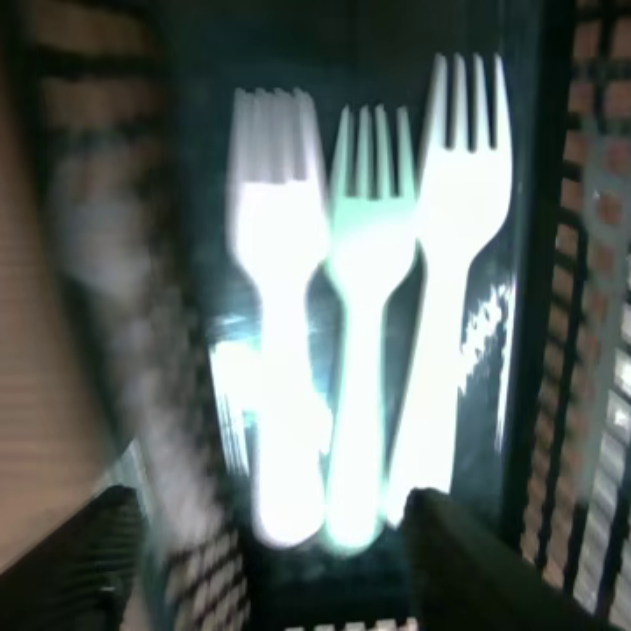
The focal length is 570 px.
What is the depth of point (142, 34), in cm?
15.4
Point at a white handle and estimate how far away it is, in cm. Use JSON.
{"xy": [353, 528], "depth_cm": 22.1}
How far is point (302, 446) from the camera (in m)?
0.21
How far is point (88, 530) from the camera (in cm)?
7.6
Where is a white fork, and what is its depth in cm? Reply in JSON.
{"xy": [279, 212], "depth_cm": 16.8}
